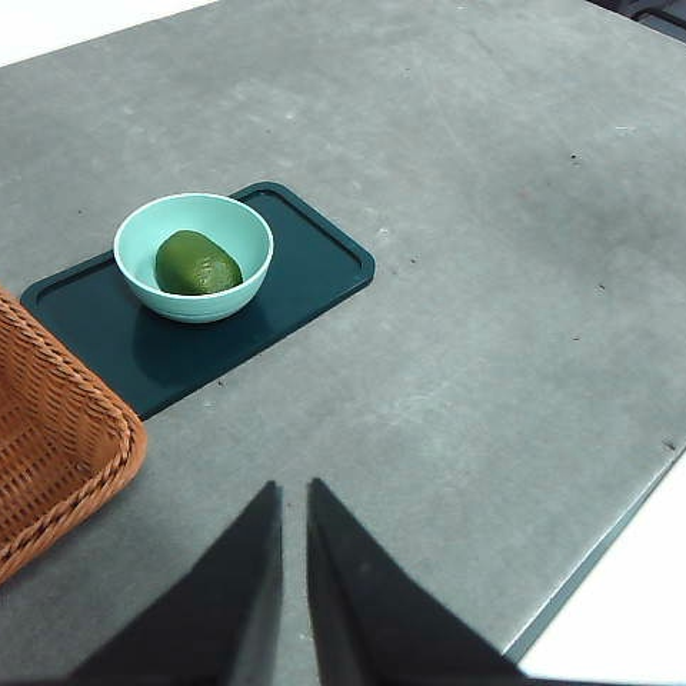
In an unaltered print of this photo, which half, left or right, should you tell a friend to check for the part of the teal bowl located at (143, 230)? left
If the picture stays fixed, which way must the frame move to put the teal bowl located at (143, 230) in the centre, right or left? left
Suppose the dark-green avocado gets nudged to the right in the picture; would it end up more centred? yes
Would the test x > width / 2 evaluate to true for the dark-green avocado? no
